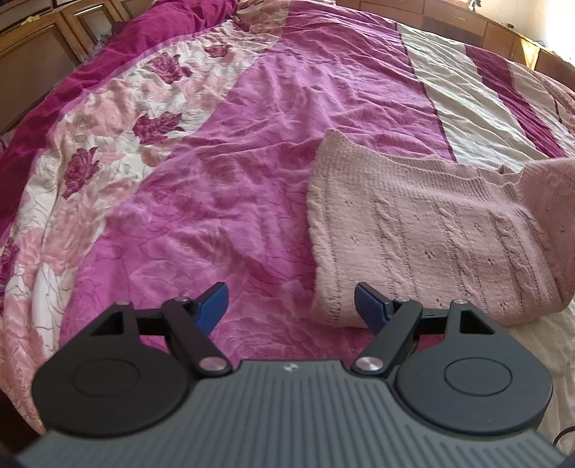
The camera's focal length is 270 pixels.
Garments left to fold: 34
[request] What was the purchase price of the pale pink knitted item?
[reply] The photo cannot tell that.
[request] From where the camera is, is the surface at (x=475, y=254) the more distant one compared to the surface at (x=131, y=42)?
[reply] no
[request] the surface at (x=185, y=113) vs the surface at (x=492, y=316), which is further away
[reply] the surface at (x=185, y=113)
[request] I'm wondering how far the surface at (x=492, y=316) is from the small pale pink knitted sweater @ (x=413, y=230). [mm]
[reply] around 124 millimeters
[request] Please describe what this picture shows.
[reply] A pale pink, fuzzy knitted item lies partly folded on a bed with a purple, cream and floral cover, with black gripper fingers with blue-grey tips in the foreground.
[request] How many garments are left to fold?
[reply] There are 34 garments left to fold.
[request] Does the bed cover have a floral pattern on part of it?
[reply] Yes, part of the bed cover has a floral pattern.
